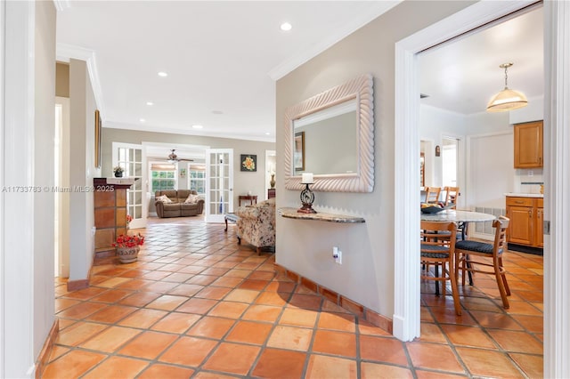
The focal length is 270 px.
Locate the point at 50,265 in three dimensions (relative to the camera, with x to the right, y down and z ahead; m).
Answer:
(-1.63, 0.53, 1.90)

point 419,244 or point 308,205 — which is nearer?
point 419,244

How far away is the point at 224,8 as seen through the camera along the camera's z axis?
217cm

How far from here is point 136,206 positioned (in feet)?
22.6

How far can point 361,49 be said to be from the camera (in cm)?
226

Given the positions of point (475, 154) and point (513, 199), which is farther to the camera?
point (475, 154)

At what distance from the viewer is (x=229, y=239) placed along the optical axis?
542 centimetres

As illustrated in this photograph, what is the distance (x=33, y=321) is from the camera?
1.44 metres

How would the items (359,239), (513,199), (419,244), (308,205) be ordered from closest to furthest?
(419,244), (359,239), (308,205), (513,199)

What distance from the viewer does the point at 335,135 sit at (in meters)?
2.56

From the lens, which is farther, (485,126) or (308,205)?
(485,126)

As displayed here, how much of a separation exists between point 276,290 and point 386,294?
120cm

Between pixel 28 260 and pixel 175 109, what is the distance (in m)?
4.47

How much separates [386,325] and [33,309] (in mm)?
2194

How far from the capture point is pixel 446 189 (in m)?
4.77

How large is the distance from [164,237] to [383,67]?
5220 mm

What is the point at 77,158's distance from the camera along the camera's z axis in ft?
9.39

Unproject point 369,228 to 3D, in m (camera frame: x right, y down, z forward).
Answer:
(0.67, 0.31, 2.19)

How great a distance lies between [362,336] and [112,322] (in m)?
1.92

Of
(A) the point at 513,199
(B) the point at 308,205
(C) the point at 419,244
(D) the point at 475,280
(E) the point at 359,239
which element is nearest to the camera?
(C) the point at 419,244

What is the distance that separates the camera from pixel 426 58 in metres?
3.11

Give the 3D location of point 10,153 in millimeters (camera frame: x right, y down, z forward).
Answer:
(-1287, -169, 1287)

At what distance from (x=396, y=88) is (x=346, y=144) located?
64 cm
